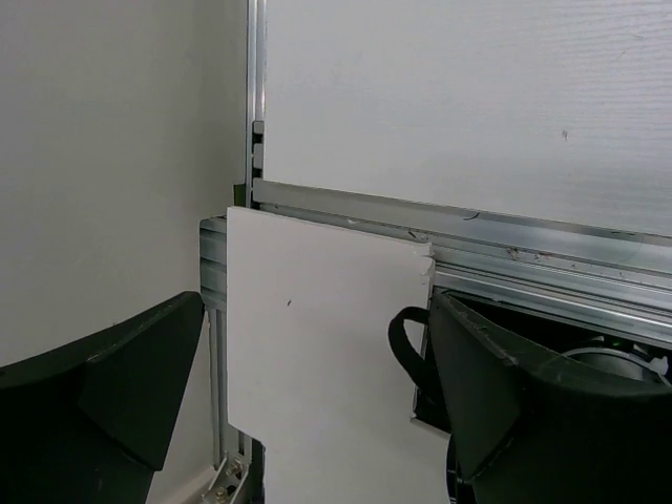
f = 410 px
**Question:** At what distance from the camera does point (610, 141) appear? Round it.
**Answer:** 0.20m

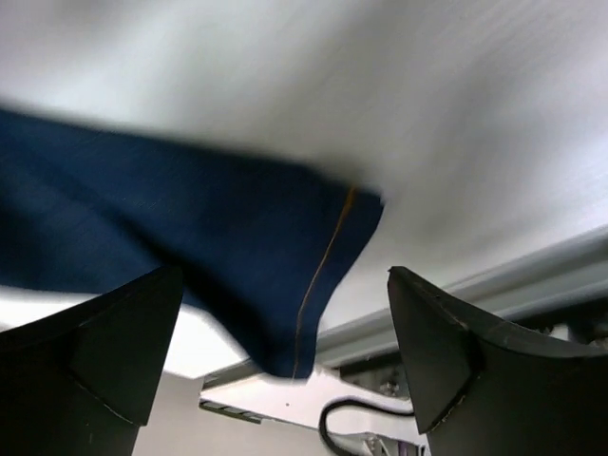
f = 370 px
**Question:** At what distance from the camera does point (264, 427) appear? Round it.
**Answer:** 0.48m

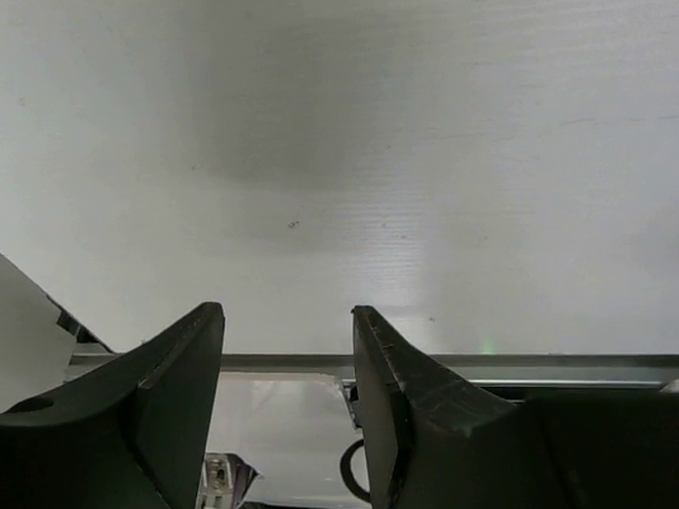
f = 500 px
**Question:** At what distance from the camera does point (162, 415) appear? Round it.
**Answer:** 0.09m

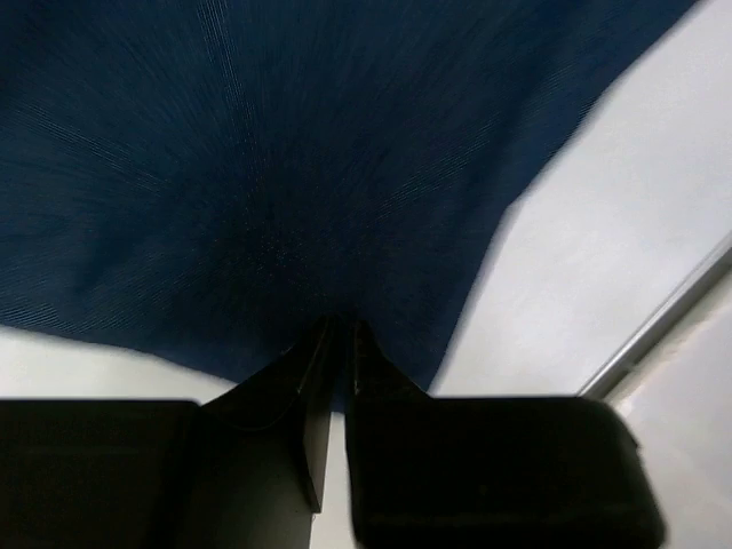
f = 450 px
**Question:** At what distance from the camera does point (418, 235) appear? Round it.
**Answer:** 0.19m

